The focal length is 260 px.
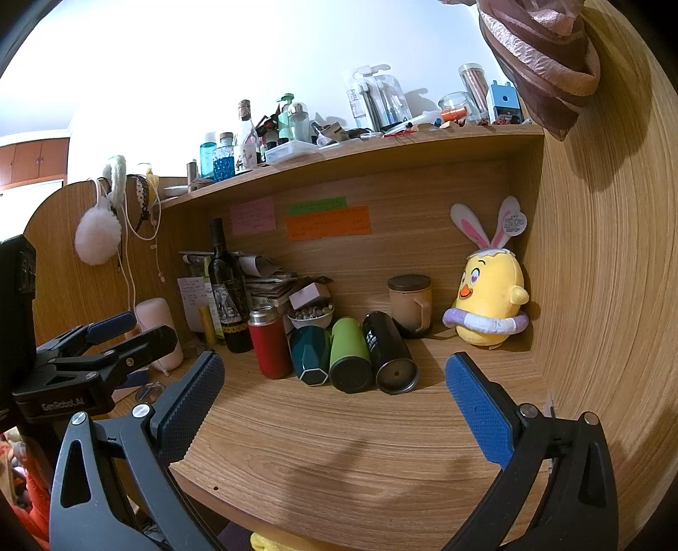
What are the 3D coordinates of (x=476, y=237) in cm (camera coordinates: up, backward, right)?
(8.8, -46.3, 28.6)

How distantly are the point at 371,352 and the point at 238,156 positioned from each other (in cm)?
42.1

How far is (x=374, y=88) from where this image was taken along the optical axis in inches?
17.11

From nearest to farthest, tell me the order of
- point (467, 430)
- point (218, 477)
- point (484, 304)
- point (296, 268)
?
point (218, 477), point (467, 430), point (484, 304), point (296, 268)

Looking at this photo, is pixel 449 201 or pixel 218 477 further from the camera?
pixel 449 201

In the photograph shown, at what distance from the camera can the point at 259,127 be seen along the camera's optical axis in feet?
1.669

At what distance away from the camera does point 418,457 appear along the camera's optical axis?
0.770 ft

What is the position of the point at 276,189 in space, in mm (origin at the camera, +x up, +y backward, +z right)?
(218, -581, -133)

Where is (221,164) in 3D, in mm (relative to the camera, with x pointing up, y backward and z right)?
(234, -450, -222)

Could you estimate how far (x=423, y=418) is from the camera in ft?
0.968

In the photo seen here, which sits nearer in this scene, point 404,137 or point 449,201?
point 404,137

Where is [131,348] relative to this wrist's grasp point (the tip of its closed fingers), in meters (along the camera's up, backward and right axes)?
(-0.002, 0.014, -0.118)

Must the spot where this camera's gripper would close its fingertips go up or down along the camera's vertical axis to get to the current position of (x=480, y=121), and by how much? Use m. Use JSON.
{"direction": "up", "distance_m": 0.253}

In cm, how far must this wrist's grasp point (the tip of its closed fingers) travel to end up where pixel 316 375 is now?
29.2

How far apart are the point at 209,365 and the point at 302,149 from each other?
33.4cm

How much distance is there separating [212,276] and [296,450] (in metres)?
0.388

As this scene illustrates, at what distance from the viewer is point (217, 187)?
16.69 inches

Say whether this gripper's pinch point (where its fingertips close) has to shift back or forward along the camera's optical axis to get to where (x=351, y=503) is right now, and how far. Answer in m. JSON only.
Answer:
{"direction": "forward", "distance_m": 0.059}

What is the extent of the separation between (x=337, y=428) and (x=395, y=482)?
0.117 m

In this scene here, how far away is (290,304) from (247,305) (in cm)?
10.5

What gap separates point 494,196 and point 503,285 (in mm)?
216

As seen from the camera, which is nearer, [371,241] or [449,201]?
[449,201]

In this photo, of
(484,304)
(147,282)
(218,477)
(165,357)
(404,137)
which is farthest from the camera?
(147,282)

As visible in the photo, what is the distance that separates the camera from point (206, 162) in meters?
0.536

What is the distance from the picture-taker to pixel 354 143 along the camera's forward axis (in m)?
0.326

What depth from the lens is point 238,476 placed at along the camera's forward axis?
0.227 metres

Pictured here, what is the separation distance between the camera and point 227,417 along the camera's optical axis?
0.337 meters
